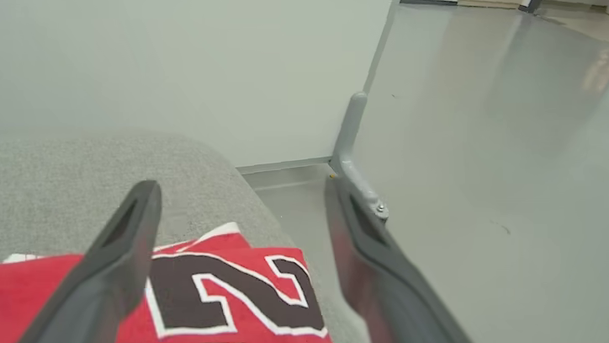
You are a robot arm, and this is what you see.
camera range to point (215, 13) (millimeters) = 632
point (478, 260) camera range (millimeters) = 1019
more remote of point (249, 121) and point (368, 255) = point (249, 121)
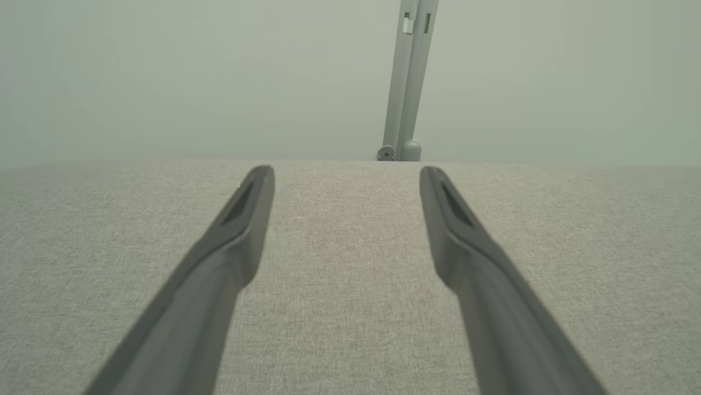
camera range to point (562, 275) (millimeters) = 288
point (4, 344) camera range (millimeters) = 209
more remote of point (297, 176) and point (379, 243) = point (297, 176)
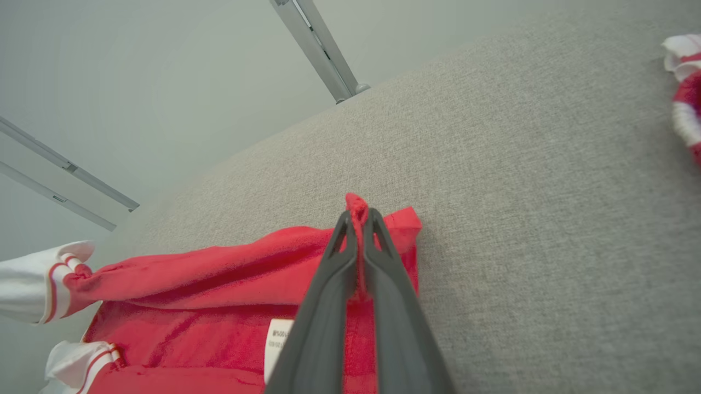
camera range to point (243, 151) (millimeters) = 436
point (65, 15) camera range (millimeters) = 567
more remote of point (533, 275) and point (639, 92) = point (639, 92)
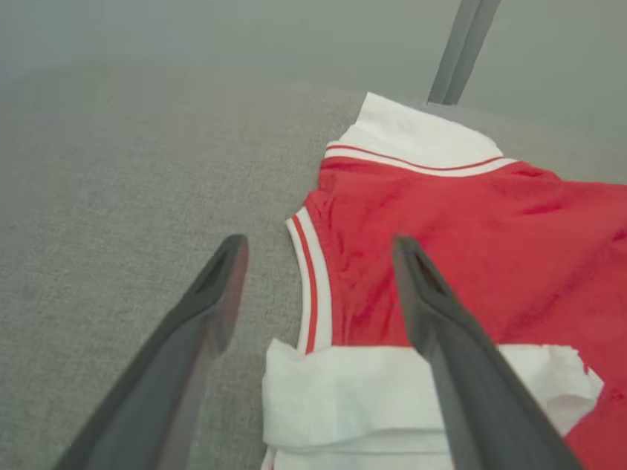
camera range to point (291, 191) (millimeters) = 250
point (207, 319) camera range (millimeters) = 76
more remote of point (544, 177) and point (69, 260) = point (544, 177)
